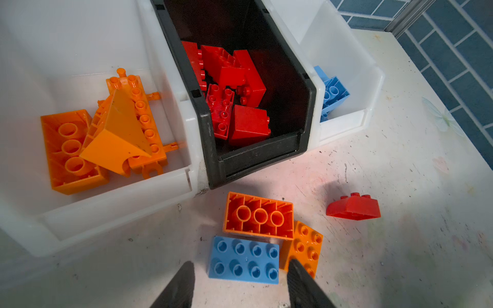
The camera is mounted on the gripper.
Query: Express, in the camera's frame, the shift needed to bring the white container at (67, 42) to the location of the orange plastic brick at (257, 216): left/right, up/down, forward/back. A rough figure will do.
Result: 18 centimeters to the right, 15 centimeters down, 0 centimeters back
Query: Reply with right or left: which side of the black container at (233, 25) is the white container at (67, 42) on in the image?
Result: Left
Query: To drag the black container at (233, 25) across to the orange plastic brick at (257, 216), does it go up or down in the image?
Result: Down
